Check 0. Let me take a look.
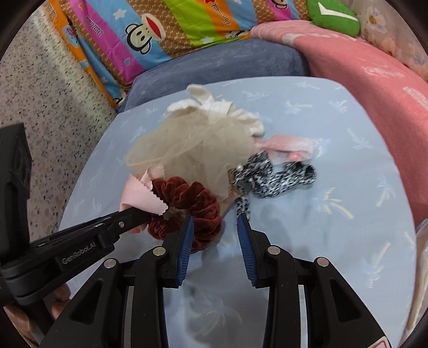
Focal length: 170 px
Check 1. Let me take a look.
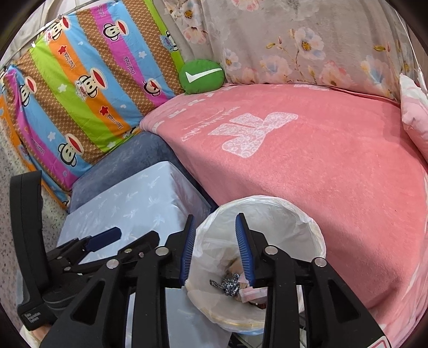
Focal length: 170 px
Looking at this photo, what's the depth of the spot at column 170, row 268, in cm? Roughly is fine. ~7 centimetres.
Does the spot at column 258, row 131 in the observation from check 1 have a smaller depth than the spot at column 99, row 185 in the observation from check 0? No.
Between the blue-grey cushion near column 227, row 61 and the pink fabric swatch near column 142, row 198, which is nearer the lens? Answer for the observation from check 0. The pink fabric swatch.
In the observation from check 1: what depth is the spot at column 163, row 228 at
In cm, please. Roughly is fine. ~37 centimetres.
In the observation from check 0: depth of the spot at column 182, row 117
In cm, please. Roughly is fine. ~18 centimetres.
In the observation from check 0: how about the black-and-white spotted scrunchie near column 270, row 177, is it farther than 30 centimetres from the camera No.
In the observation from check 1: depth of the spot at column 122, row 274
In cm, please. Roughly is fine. ~6 centimetres.
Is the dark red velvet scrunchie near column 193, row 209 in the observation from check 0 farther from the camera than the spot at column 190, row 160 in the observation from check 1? No.
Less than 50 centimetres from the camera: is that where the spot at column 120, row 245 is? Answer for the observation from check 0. Yes.
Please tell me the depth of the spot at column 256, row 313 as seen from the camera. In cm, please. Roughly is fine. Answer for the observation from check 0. ~11 centimetres.
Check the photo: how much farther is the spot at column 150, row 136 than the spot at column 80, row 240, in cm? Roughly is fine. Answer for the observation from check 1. ~78 centimetres.
